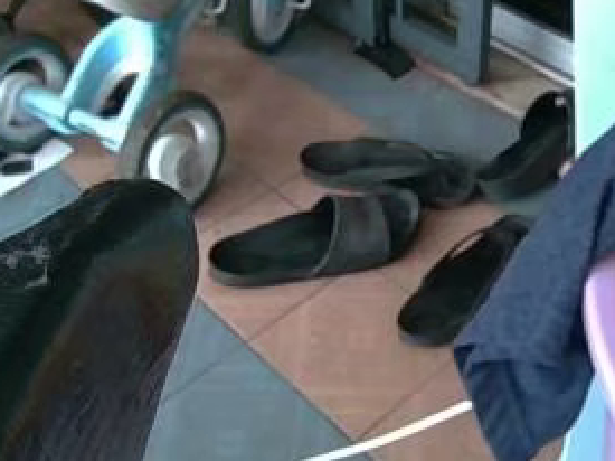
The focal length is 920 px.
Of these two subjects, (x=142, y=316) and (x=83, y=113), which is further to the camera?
(x=83, y=113)

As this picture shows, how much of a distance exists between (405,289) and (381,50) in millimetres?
460

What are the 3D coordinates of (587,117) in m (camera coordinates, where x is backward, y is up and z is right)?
(-0.493, 0.064, 0.157)

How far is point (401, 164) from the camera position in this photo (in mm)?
1191

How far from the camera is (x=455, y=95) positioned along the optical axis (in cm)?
133.3

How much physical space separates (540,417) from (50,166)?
105.1 centimetres

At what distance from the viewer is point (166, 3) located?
1.20m

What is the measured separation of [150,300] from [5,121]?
1274 millimetres

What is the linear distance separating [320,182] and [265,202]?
79mm

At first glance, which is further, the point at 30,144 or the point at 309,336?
the point at 30,144

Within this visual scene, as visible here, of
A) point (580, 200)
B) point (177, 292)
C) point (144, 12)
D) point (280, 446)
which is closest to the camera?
point (177, 292)

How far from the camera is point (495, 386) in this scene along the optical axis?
1.290 ft

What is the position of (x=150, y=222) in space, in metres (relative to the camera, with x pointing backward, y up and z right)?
(-0.090, 0.001, -0.015)

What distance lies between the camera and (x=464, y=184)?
1181 millimetres

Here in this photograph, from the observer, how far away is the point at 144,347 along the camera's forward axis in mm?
89

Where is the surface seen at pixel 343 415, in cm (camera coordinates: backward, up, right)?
(-99.5, -19.9, 4.1)

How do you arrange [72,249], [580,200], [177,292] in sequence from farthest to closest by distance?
[580,200] → [177,292] → [72,249]

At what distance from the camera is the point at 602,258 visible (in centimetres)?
33.2

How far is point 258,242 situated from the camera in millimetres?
1128

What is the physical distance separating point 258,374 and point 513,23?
673mm

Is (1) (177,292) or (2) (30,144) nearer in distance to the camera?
(1) (177,292)

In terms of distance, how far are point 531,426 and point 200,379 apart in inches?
27.10

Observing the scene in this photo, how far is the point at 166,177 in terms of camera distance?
1163 mm
